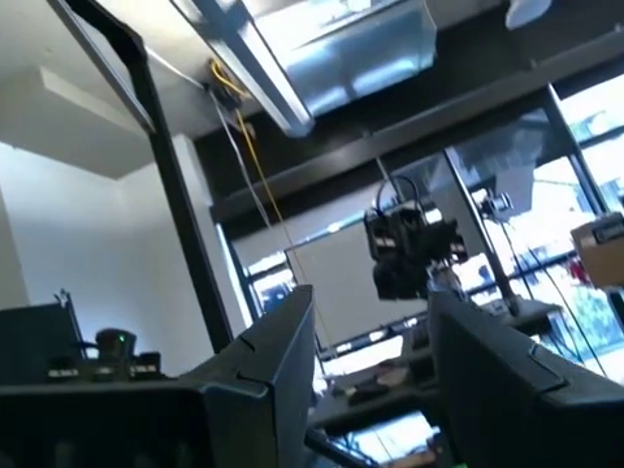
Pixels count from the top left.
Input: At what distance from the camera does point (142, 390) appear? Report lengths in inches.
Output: 1.5 inches.
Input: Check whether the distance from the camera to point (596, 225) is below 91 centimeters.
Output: No.
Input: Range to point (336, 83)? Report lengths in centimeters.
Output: 331.1 centimeters.
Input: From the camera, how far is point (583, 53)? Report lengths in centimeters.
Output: 325.8 centimeters.
